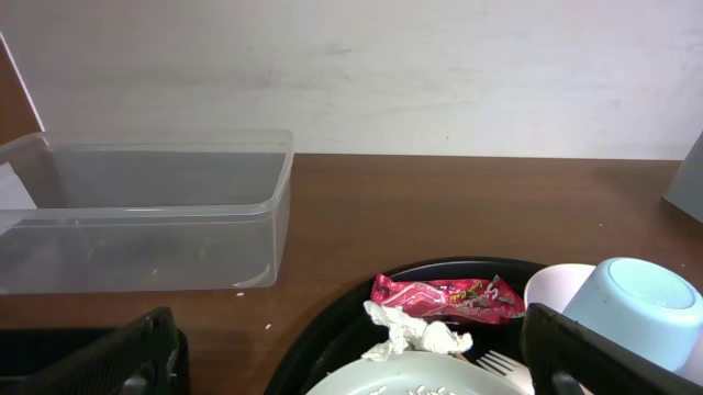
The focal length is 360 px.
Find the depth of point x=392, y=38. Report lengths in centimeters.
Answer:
approx. 53.5 cm
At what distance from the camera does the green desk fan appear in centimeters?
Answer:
This image doesn't seem to have a green desk fan in it.
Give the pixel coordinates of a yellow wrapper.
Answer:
This photo doesn't show any yellow wrapper.
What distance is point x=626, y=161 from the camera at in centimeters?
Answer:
approx. 62.0 cm
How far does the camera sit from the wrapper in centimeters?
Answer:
approx. 31.9 cm
